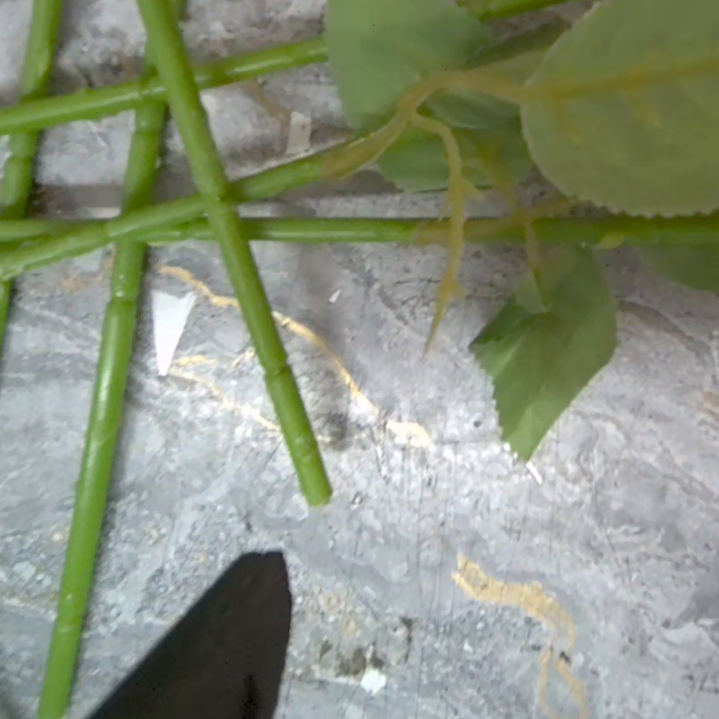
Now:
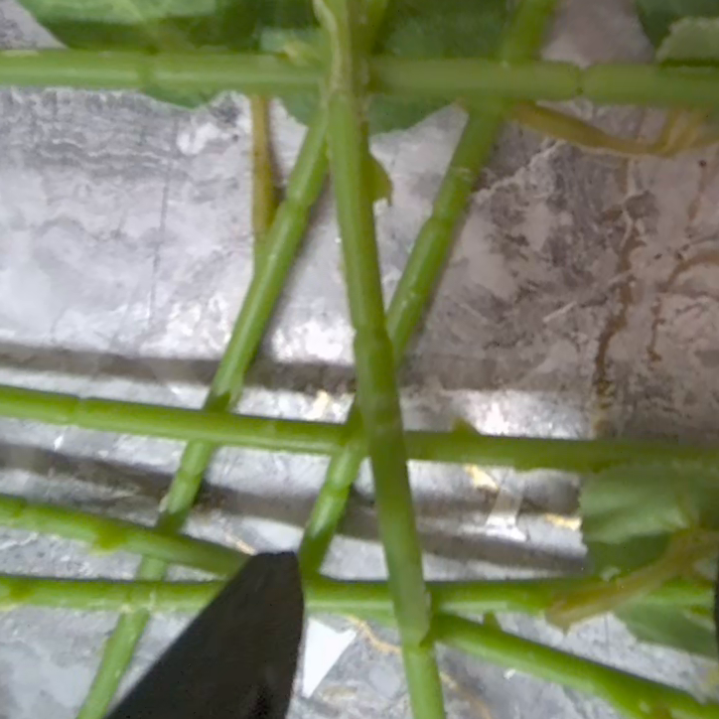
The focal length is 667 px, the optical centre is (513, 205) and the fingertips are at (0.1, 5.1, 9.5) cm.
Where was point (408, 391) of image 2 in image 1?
[193, 31]
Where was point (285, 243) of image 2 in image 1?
out of view
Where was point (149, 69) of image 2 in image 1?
out of view
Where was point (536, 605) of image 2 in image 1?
[315, 168]
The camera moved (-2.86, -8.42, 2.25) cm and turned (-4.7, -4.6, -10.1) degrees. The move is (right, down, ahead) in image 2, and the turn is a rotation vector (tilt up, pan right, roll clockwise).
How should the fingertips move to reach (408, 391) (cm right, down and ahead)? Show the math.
In image 1: (193, 31)
Lens distortion: small
With the camera's turn undone = (193, 31) rotated by (4.7, 4.6, 10.1) degrees = (288, -71)
Shift in y = -71 - 391 = -462 px
Pixels from centre = -71 - 205 = -276 px
Depth = (focal length × move down - pixels from centre × move ahead) / shift = (667 × (-8.42) - (-276) × 2.25) / (-462) = (-5616.14 - (-621)) / (-462) = -4995.14 / (-462) = 10.8 cm
Right of the camera ≈ -1.7 cm
Down from the camera ≈ 2.8 cm
Offset = (right, down, depth) - fingertips = (-1.7, 2.8, 10.8) - (0.1, 5.1, 9.5) = (-1.8, -2.3, 1.3) cm
Is that point where the fingertips would close? no
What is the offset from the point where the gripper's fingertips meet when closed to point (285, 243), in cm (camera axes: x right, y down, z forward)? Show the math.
In image 1: out of view, so can't triangulate
Depth ≈ 10.8 cm
Right of the camera = (x - centre x) × depth / focal length = (285 - 513) × 10.8 / 667 = -3.7 cm
Down from the camera = (y - centre y) × depth / focal length = (243 - 205) × 10.8 / 667 = 0.6 cm
Offset = (right, down, depth) - fingertips = (-3.7, 0.6, 10.8) - (0.1, 5.1, 9.5) = (-3.8, -4.5, 1.3) cm
Is that point where the fingertips would close? no
